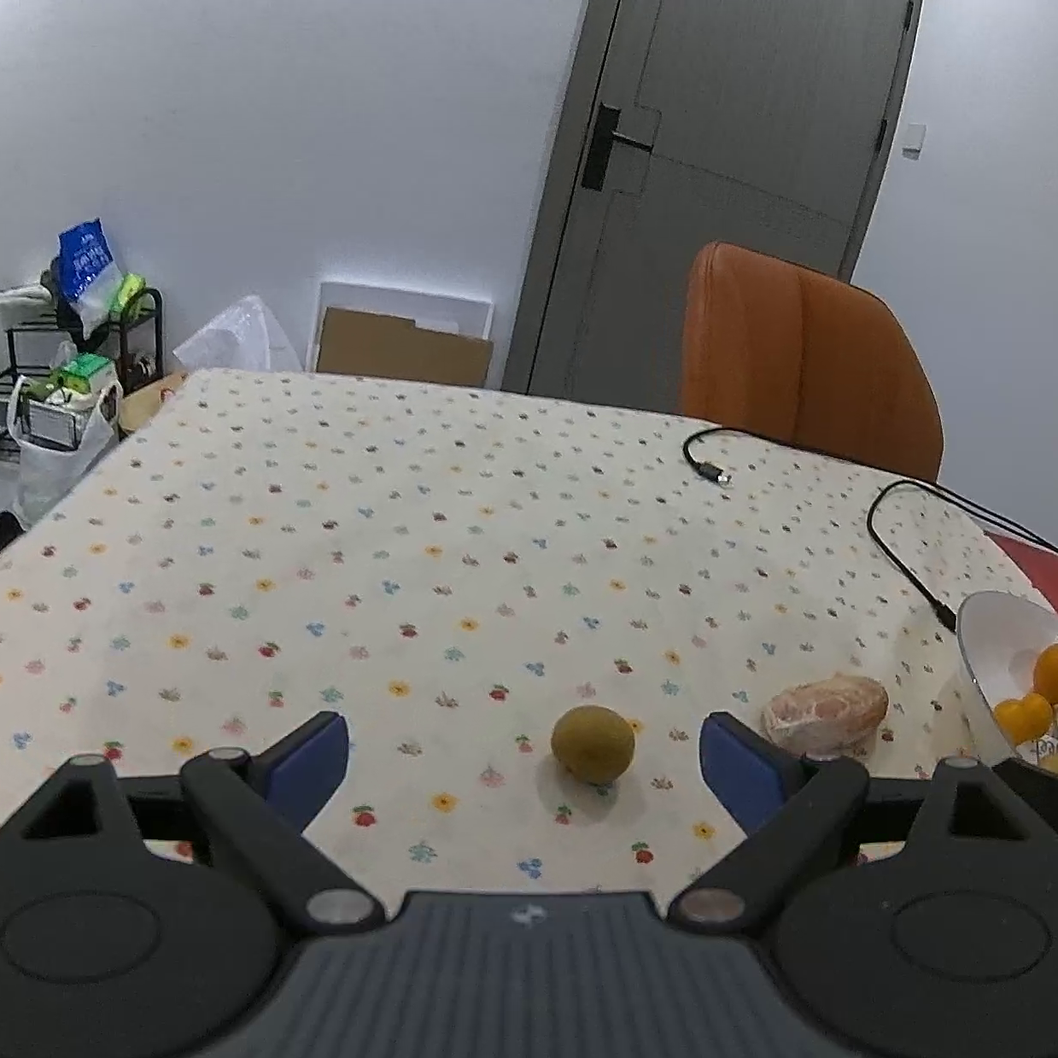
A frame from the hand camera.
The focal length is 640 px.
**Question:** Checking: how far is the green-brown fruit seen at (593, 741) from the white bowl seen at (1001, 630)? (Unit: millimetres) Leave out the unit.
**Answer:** 292

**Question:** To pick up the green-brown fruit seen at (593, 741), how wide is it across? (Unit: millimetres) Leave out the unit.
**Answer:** 28

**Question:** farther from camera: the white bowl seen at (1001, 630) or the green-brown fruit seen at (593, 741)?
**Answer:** white bowl

